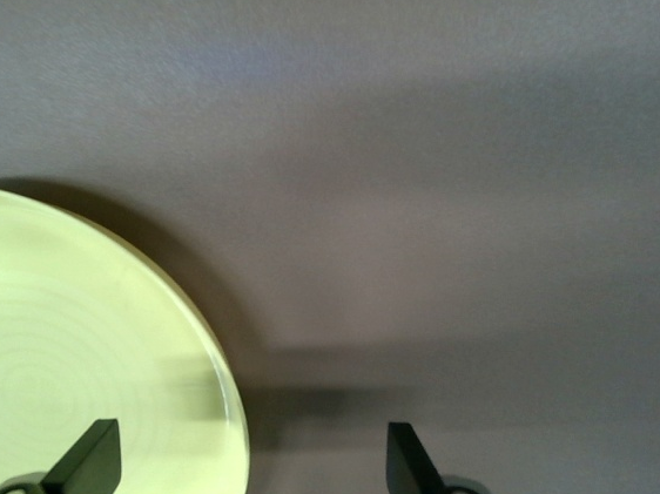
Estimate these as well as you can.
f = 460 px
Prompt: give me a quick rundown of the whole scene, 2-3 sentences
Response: A pale yellow-green round plate, partly cut off by the left edge, sits on a plain grey surface. Soft shadows fall across the surface, including a dark one along the plate's rim. Two dark gripper fingertips show at the bottom of the frame.

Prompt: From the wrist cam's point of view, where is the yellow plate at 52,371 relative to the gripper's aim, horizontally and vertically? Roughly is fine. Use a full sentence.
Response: To center the yellow plate at 52,371 on the tool axis, the gripper moves 81 millimetres to the left and 18 millimetres up.

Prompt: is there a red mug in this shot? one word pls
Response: No

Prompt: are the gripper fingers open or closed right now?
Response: The gripper is open, with a clear gap between its two fingers.

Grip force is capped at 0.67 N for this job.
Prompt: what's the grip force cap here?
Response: The grip force cap is 0.67 N.

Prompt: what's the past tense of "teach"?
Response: It's "taught"

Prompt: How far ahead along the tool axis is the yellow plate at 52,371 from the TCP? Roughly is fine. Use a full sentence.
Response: The fingertips would come level with the yellow plate at 52,371 after a forward move of 15 millimetres.

